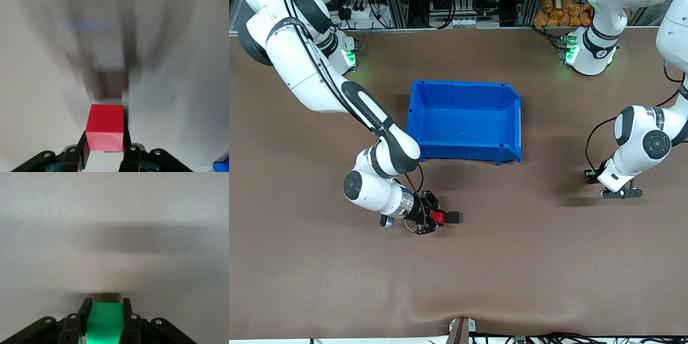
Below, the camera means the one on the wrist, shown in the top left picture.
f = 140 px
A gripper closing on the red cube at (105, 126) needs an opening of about 3.5 centimeters.
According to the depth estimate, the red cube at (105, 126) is 13.0 centimeters from the camera.
